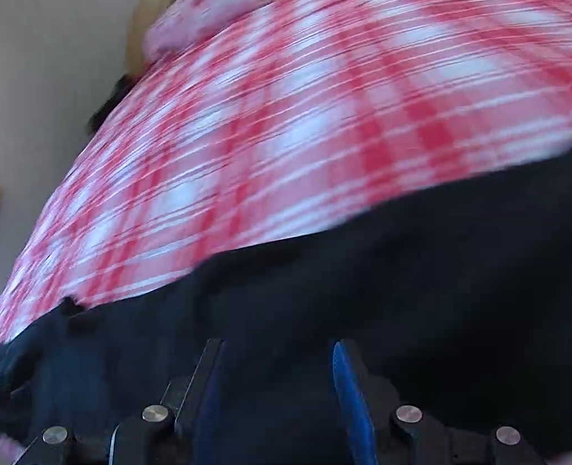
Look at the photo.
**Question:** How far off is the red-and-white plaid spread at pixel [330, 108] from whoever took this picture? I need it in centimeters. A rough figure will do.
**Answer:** 27 centimeters

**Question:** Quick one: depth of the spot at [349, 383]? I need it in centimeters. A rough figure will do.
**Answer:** 8 centimeters

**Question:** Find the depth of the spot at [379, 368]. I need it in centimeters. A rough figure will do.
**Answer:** 12 centimeters

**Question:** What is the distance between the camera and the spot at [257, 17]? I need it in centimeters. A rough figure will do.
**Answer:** 80 centimeters

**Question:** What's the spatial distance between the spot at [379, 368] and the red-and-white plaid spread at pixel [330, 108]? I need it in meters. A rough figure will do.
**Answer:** 0.22 meters

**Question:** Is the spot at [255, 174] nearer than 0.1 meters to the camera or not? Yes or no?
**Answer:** no

